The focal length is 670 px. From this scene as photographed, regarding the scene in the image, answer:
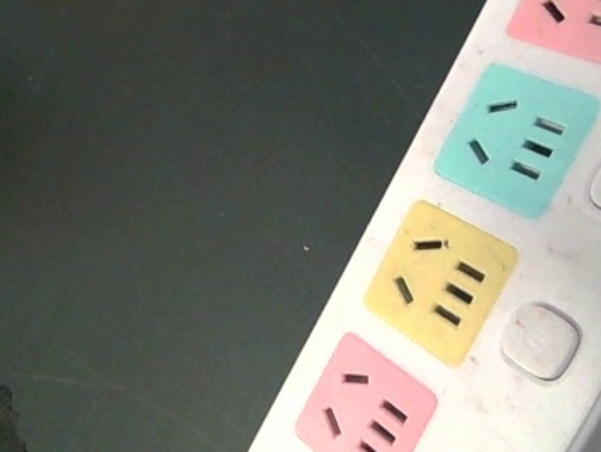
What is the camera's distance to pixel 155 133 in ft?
1.001

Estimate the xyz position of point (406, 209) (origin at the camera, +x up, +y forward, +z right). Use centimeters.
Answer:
(0.5, 18.5, 3.0)

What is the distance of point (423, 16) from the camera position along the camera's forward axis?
0.229 metres

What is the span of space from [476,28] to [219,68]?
5.30 inches

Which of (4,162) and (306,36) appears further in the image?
(4,162)

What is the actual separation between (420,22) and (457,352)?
120mm

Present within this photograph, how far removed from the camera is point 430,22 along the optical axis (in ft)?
0.744

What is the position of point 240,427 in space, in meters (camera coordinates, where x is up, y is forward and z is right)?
(-0.072, 0.241, -0.021)

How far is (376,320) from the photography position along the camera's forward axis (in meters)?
0.183

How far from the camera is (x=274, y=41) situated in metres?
0.271

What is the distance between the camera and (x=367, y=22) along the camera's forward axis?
9.59 inches

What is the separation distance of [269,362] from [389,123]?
9.4 cm

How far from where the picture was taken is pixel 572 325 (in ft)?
0.501

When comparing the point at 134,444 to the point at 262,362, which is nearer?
the point at 262,362

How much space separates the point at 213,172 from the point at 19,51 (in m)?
0.202

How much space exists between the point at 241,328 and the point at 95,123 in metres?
0.149

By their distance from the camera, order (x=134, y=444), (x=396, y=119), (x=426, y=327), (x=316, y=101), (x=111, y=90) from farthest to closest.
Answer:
(x=111, y=90)
(x=134, y=444)
(x=316, y=101)
(x=396, y=119)
(x=426, y=327)

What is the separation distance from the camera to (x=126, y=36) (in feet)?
1.101

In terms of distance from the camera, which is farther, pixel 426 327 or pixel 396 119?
pixel 396 119

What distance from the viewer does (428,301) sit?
17.5 centimetres

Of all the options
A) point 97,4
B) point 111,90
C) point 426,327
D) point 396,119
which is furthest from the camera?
point 97,4

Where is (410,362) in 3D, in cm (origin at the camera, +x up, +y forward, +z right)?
(-3.5, 17.4, 2.9)

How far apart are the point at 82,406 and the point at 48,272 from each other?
7.4 centimetres
